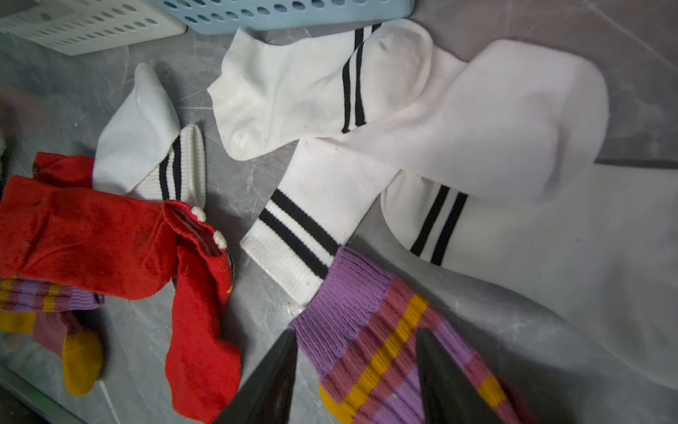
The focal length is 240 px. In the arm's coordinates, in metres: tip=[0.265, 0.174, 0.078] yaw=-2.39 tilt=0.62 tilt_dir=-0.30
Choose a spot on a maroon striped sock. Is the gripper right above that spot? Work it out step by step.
Maroon striped sock: at (371, 337)
Spot straight below the gripper: (383, 295)
Gap right in the picture ≈ -0.007 m
Gap up in the picture ≈ -0.024 m
Picture right, in the arm's axes = (cos(yaw), sin(yaw)) = (cos(-2.39), sin(-2.39)) = (-0.731, -0.683)
Picture up, in the arm's axes = (-sin(yaw), cos(yaw)) = (0.683, -0.731)
Move = gap right × picture right + gap up × picture up = -0.007 × (-0.731, -0.683) + (-0.024) × (0.683, -0.731) = (-0.011, 0.022) m
New position = tip + move = (0.265, 0.174) + (-0.011, 0.022) = (0.254, 0.196) m
Length of the move = √((-0.011)² + 0.022²) = 0.025 m
Lined up (within 0.02 m)? 0.025 ≥ 0.02, so no
